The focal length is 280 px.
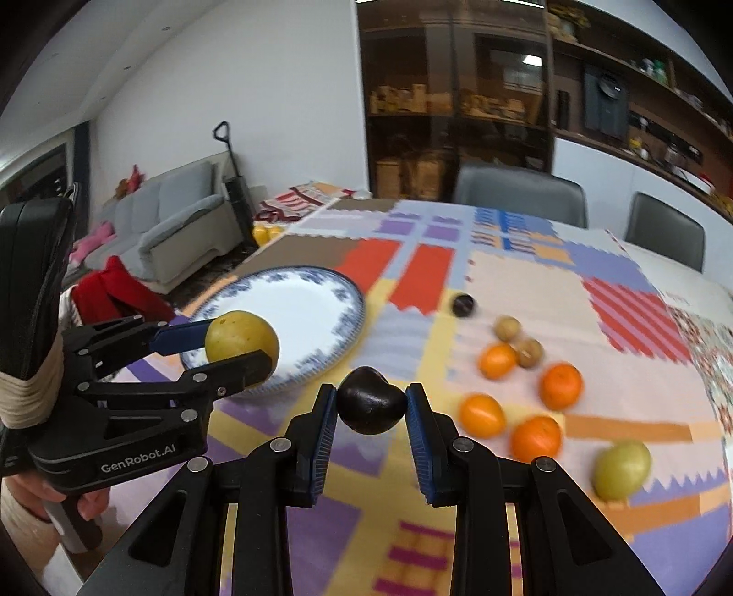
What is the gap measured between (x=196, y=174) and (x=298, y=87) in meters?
1.046

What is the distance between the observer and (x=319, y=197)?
4.741 ft

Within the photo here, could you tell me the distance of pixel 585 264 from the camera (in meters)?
0.387

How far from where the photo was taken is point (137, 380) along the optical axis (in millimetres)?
238

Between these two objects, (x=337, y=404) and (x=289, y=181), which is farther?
(x=289, y=181)

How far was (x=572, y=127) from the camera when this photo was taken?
0.921 metres

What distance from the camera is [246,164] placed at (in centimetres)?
170.7

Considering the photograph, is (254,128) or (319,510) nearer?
(319,510)

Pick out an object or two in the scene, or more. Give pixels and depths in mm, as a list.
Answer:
- bench [504,279]: 354 mm

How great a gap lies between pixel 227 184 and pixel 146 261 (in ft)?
2.439

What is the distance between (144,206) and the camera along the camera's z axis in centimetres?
197.4

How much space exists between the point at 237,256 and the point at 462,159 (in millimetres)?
1746

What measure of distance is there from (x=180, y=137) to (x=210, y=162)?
576 mm

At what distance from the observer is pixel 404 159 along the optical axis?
1231mm

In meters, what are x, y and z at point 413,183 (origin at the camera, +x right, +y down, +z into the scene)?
(0.211, -0.663, 1.291)

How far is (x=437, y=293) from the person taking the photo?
337 mm

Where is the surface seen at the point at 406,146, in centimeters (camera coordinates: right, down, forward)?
(17.0, -82.0, 119.0)

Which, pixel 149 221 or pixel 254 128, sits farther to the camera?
pixel 149 221
